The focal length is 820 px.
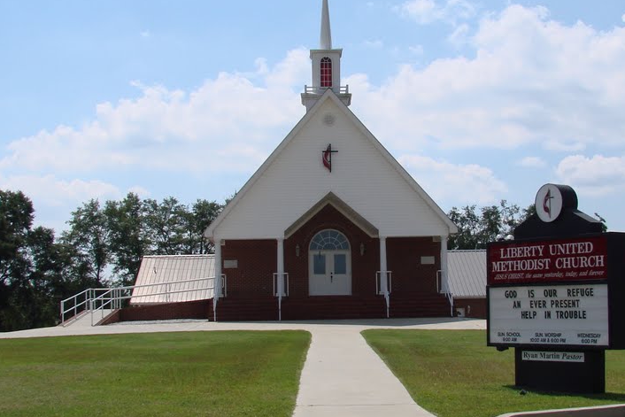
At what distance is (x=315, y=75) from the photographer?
3809 cm

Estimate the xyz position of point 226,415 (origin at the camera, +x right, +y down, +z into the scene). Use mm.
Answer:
(-1005, 2419, 9576)

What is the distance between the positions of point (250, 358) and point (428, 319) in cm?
1558

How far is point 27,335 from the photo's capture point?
2595 centimetres

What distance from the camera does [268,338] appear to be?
21493mm

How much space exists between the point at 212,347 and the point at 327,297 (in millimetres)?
13044

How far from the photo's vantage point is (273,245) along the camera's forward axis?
33.5 metres

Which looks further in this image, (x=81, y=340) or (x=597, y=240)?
(x=81, y=340)

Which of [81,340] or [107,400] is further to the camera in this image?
[81,340]

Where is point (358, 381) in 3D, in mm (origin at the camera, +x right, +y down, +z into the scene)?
(731, 2761, 13018)

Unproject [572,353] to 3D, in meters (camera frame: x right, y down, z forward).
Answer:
(3.74, 2.09, 11.58)

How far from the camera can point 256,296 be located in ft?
109

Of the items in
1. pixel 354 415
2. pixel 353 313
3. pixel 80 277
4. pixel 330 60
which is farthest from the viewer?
pixel 80 277

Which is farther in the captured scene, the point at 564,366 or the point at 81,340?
the point at 81,340

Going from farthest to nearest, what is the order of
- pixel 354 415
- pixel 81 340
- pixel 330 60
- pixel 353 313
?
pixel 330 60 > pixel 353 313 > pixel 81 340 > pixel 354 415

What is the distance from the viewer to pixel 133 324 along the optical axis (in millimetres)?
31846

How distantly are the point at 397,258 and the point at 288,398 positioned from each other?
900 inches

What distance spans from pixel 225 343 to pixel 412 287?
49.5 feet

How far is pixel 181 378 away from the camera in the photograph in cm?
1302

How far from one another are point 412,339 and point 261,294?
13515 millimetres

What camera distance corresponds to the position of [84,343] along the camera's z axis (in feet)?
67.9

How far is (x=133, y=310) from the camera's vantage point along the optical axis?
3512 cm

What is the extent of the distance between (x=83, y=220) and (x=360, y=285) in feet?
175
